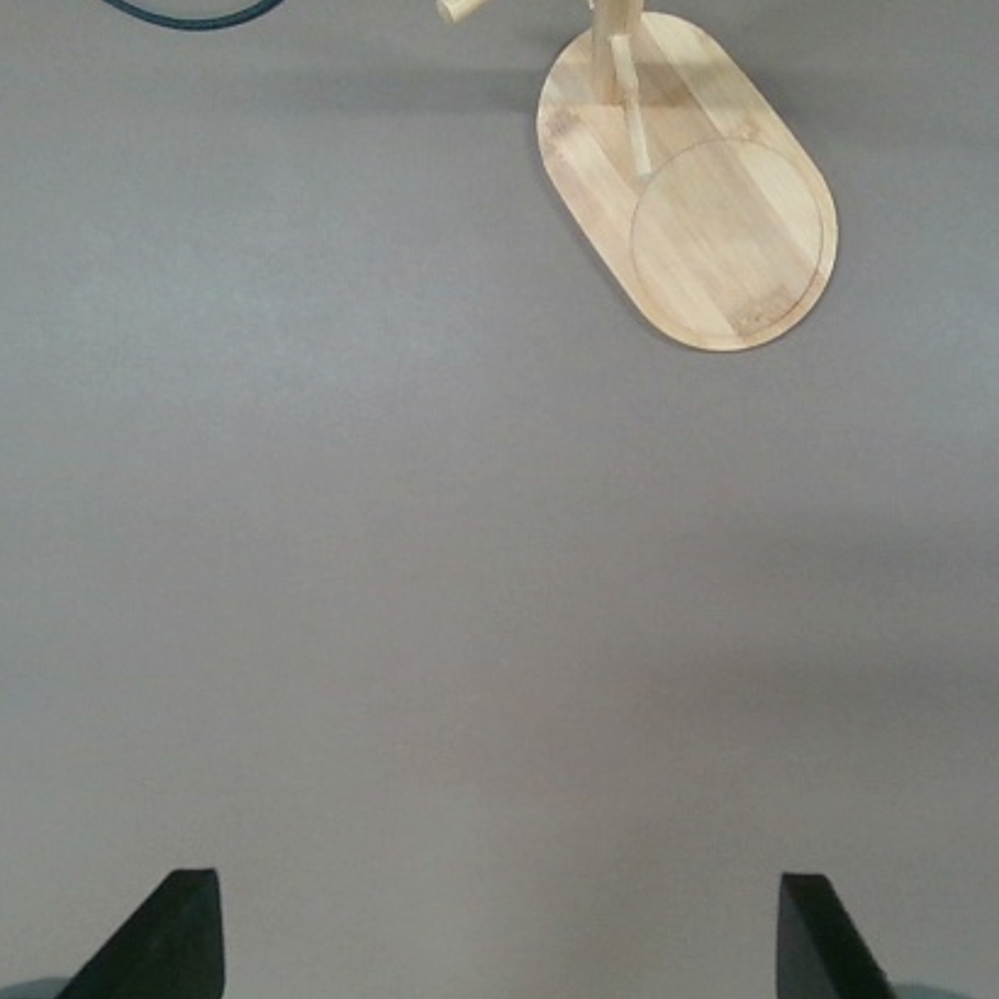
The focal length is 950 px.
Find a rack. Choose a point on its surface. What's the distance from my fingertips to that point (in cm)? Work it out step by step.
Where the fingertips would meet: at (499, 927), depth ≈ 16.4 cm
Rack: at (720, 208), depth ≈ 58.4 cm
Forward = object depth - fingertip depth = 58.4 - 16.4 = 42.0 cm
Right of the fingertips ≈ 11.0 cm
Down from the fingertips ≈ -28.7 cm
Distance = √(forward² + right² + down²) = √(42.0² + 11.0² + (-28.7)²) = 52.0 cm
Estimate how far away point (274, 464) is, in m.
0.62
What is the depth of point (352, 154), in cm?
59.1
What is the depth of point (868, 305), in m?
0.60
